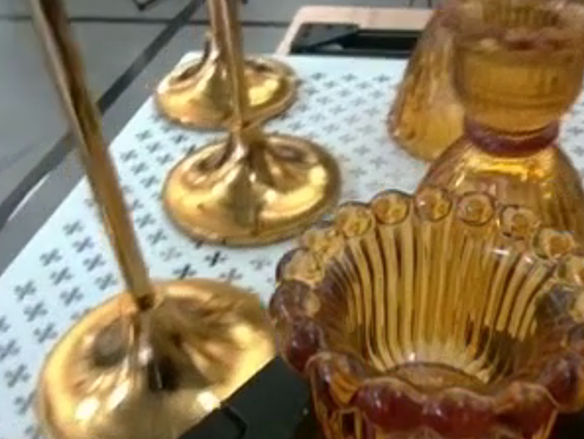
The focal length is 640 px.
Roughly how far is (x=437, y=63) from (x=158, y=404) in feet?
0.537

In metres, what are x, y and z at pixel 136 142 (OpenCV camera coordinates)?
(-0.065, -0.033, 0.283)

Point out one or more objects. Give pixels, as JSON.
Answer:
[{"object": "squat holder", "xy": [439, 376]}]

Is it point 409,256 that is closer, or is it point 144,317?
point 409,256

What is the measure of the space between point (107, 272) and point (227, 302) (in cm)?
5.1

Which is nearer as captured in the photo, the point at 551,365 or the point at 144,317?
the point at 551,365

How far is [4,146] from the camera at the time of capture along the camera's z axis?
2.291 metres

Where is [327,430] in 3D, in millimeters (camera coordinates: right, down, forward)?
(4, 25, 76)

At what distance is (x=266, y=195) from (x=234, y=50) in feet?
0.165

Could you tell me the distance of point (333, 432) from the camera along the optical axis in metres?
0.075

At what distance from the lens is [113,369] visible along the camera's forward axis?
16.6 cm

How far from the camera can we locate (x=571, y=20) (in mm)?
137

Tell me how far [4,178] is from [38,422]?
214.2 centimetres

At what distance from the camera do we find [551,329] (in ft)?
0.251

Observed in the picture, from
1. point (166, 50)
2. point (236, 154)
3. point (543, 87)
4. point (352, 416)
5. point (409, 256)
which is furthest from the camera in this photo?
point (166, 50)

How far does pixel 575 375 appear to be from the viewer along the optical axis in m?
0.067

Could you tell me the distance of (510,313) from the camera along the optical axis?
8.6 cm

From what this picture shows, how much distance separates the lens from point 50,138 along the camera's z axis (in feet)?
7.553
